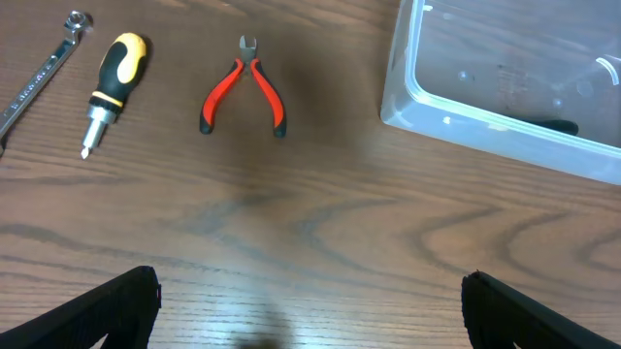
what's the in-plane offset to the yellow-handled screwdriver near (111, 82) from the tool tip's line
No need to be exact. -> Move 176 millimeters to the left and 24 millimeters up.
how far in front of the tool tip is the yellow-handled screwdriver near (111, 82), along the approach
No need to be exact. -> About 210 millimeters along the axis.
How far is the wrench near (44, 72) from where the picture was taken? No need to be exact. -> Estimated at 285 millimeters.
